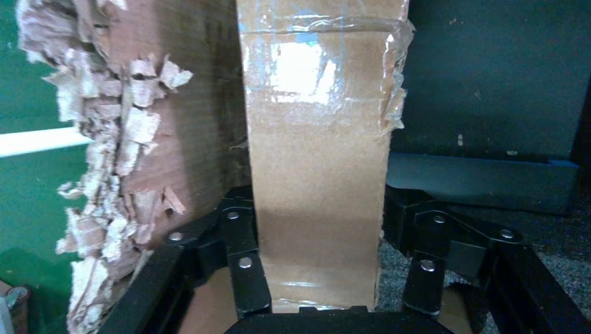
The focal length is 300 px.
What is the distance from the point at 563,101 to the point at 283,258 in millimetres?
265

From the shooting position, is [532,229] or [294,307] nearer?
[294,307]

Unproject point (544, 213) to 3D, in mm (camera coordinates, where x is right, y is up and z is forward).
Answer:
(204, -35, 246)

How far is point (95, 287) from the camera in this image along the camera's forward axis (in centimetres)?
11.0

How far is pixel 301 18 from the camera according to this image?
0.332 ft

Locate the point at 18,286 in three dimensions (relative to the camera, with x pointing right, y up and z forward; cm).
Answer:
(-138.5, -57.8, 150.3)

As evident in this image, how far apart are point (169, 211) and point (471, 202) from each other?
0.804 ft

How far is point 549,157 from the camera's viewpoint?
0.255 metres

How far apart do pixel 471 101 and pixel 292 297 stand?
229 millimetres

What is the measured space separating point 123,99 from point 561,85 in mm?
308

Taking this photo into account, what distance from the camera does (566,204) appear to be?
24.0 centimetres

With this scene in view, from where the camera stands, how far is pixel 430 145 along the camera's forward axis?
0.278m

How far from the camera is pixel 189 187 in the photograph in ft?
0.474

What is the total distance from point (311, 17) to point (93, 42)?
7.0cm

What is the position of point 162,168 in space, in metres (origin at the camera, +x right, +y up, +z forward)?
(-0.056, 0.001, 0.126)

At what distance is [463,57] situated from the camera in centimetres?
25.3

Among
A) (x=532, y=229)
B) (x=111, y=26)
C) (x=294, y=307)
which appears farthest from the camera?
(x=532, y=229)

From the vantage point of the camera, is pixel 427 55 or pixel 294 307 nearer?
pixel 294 307

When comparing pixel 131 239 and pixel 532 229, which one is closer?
pixel 131 239

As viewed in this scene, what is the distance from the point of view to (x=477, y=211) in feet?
0.842

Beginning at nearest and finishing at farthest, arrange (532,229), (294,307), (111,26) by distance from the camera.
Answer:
(111,26) → (294,307) → (532,229)

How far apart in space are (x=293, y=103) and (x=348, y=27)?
0.102 feet

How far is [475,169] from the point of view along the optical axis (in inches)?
10.00
